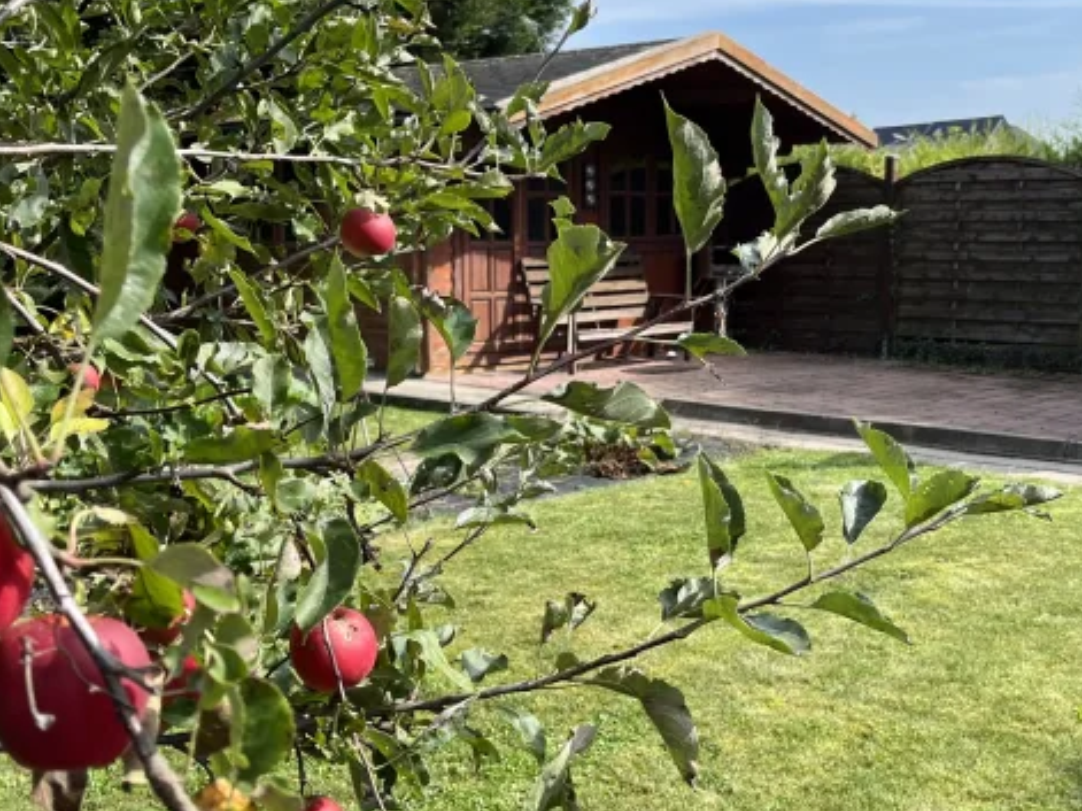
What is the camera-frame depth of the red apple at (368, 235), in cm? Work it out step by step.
Opposite edges: (339, 232), (396, 232)
Real size across the line of sight ≈ 9.1 cm
Apparent size = 396 - 339 = 57 px
Focal length ≈ 1370 px
Depth = focal length * real size / apparent size = 1370 * 9.1 / 57 = 218.7 cm
